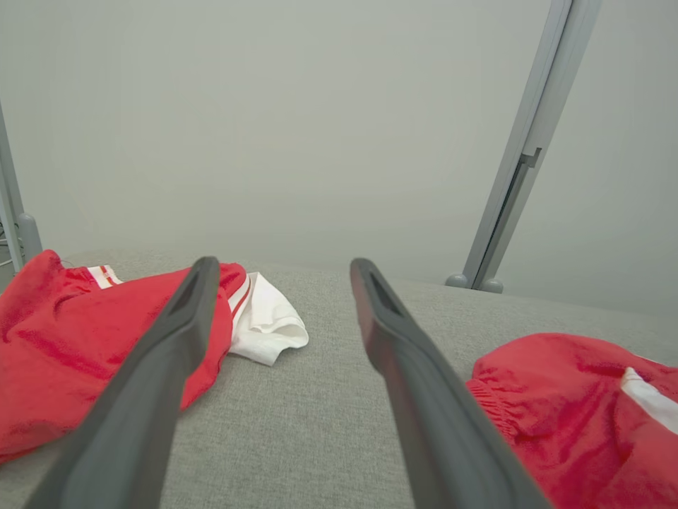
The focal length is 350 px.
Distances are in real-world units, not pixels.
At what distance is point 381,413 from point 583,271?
66.2cm

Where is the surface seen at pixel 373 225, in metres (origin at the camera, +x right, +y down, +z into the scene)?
(0.068, -0.055, 0.698)

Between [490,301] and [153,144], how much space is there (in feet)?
2.071

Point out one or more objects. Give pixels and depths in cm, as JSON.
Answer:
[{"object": "garment", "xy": [550, 395], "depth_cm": 22.7}]

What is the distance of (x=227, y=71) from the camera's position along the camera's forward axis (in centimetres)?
57.5

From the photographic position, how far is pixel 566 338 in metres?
0.294

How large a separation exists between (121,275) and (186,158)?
0.359 m

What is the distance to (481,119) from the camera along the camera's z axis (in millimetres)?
610

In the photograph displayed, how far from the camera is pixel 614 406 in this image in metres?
0.238

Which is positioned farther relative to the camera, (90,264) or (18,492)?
(90,264)

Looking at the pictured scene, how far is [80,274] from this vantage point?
11.25 inches

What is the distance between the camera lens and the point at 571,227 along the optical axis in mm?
689

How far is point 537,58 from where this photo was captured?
569mm

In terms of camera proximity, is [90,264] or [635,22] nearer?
[90,264]

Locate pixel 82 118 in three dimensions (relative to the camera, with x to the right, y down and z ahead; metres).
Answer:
(-0.498, -0.266, 0.607)

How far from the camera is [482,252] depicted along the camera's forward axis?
2.372 feet

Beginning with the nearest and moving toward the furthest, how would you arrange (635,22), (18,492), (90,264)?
(18,492) < (90,264) < (635,22)

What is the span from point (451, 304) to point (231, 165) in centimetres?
47.0
